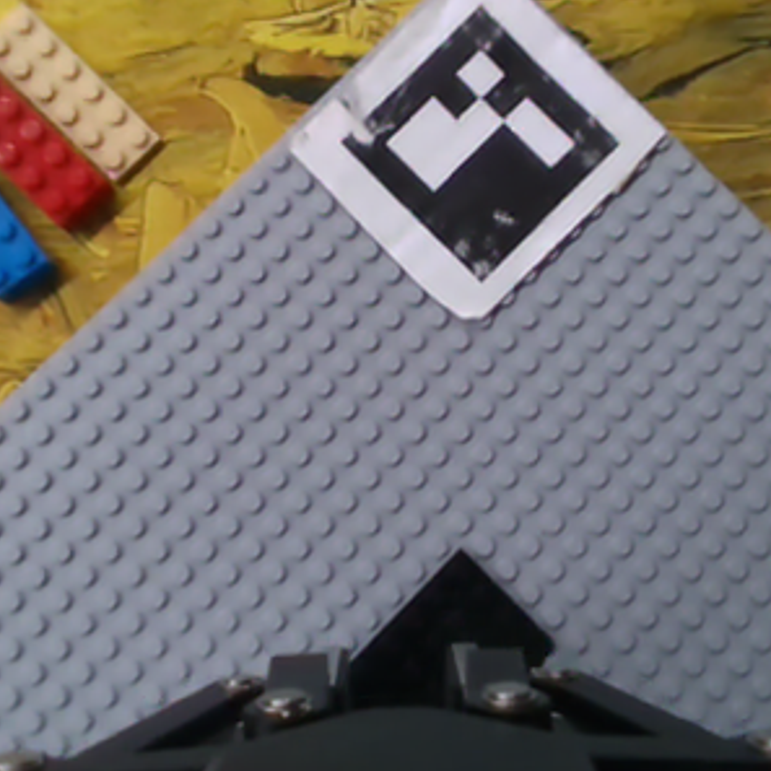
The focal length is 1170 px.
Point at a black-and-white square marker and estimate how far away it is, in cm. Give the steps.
Pixel: (476, 136)
Edge pixels: (376, 238), (575, 40)
Size in the image = √((575 - 376)² + (238 - 40)²) = 281 px
Actual size ≈ 7.2 cm
Depth = focal length × actual size / size in the image = 1170 × 7.2 / 281 = 30.0 cm
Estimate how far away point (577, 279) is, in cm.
29.6
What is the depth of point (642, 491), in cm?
29.2
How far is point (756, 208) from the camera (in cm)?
30.1
